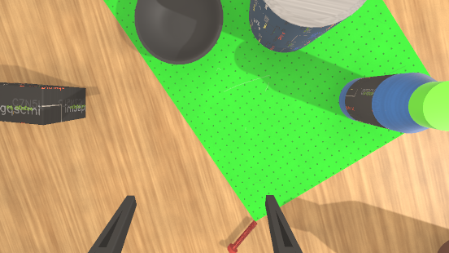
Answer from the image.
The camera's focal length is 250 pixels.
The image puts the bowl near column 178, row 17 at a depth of 25 cm.
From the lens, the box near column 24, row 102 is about 22 cm away.
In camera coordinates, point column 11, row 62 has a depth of 28 cm.
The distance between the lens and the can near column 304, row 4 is 15 cm.
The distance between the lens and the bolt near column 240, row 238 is 28 cm.
